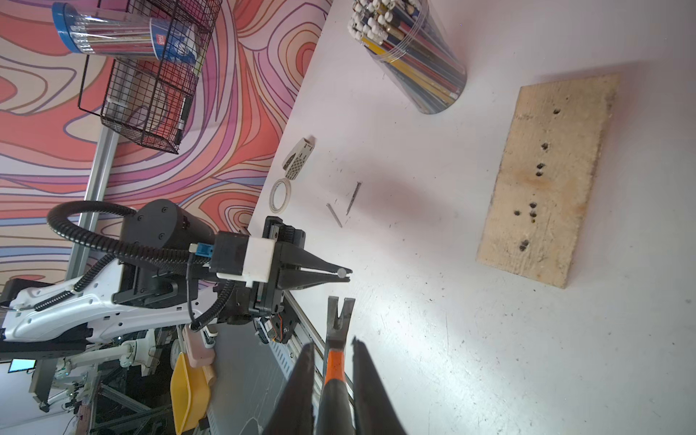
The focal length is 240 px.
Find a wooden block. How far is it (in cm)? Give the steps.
Position in the image: (559, 125)
Edges: (520, 274), (571, 80)
Size in the image = sqrt((571 - 520)^2 + (274 - 80)^2) = 201 px
Real size ≈ 20.0 cm
Distance = focal length * real size / size in the image = 240 * 20.0 / 201 = 23.9 cm
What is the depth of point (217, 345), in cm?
78.8
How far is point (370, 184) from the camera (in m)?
0.473
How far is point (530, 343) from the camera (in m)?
0.273
